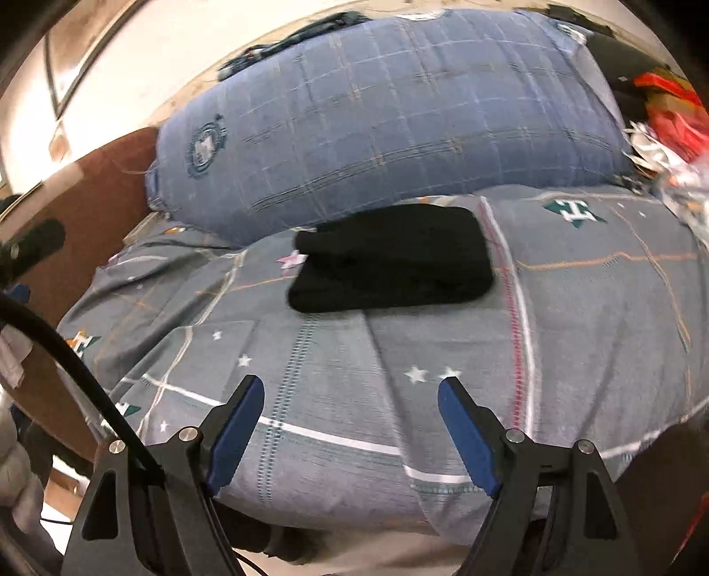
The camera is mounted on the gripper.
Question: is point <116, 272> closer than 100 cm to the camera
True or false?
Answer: true

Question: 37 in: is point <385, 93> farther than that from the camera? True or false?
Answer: false

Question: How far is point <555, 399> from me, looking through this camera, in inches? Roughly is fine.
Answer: Roughly 6 in.

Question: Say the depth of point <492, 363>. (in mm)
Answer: It's roughly 202 mm from the lens.

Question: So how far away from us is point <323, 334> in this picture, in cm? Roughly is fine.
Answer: Roughly 29 cm.

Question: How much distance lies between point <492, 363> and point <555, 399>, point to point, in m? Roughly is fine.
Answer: It comes to 0.07 m.

